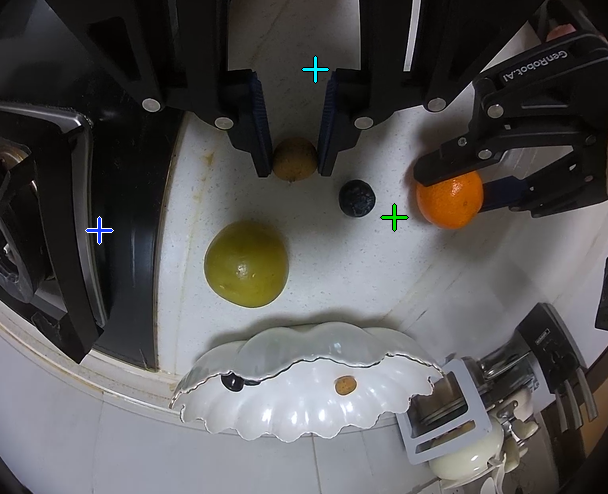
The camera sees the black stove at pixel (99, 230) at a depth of 5.0 in.
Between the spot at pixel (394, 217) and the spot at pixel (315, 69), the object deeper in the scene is the spot at pixel (394, 217).
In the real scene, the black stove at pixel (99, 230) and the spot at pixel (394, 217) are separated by 8.2 in, point to point.
